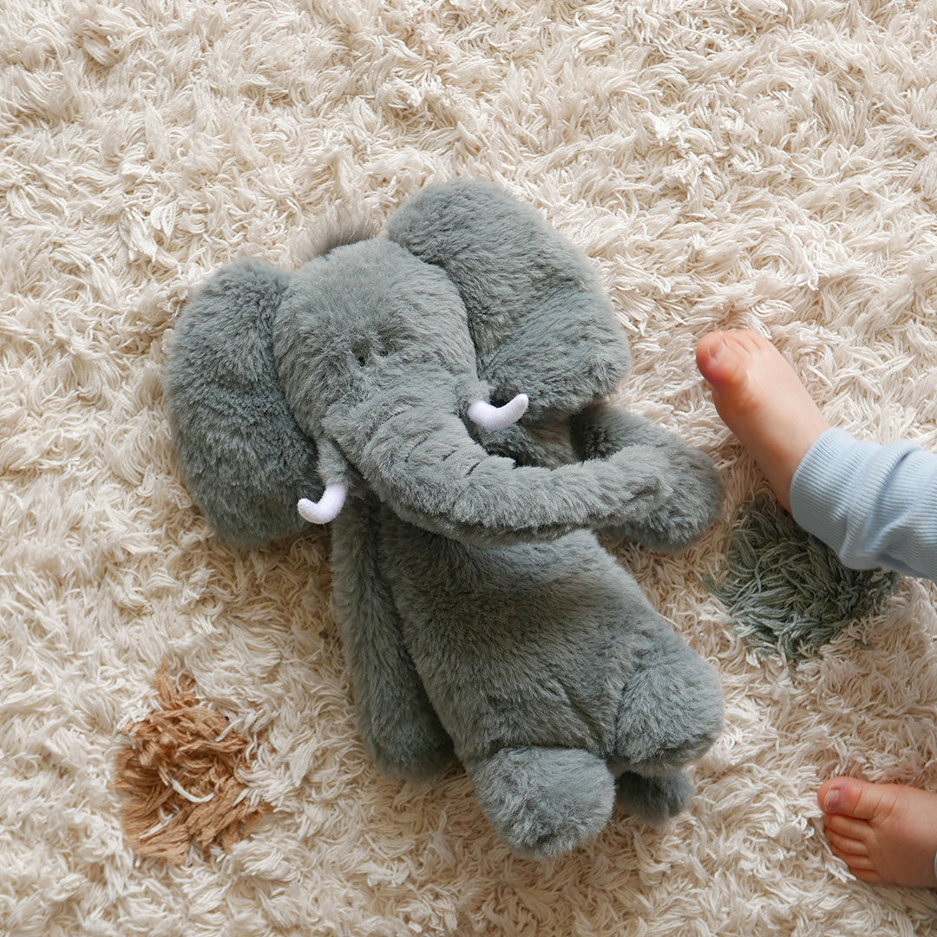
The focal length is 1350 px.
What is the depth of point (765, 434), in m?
0.746
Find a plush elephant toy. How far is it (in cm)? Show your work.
Location: (461, 504)
Edges: (325, 251), (648, 818)
Span in the image = √((648 − 325)² + (818 − 251)²) = 653 px
Real span ≈ 34.0 cm
Depth = focal length × real span ÷ span in the image = 1350 × 34.0 ÷ 653 = 70.3 cm
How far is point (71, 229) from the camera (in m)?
0.774
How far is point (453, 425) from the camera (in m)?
0.668
